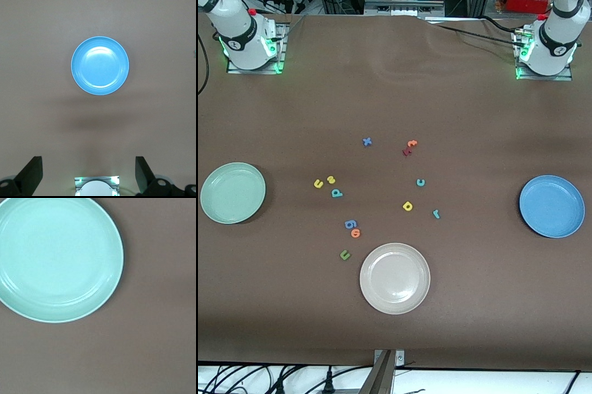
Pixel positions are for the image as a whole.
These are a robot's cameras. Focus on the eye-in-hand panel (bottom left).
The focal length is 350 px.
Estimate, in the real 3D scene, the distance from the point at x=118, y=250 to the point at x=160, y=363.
21 cm.
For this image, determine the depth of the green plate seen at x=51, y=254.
51 cm.
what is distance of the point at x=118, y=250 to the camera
48 cm.
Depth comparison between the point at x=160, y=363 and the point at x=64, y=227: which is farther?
The point at x=160, y=363.
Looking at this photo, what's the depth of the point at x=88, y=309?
52 cm.
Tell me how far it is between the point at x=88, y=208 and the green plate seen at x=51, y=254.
9 cm.
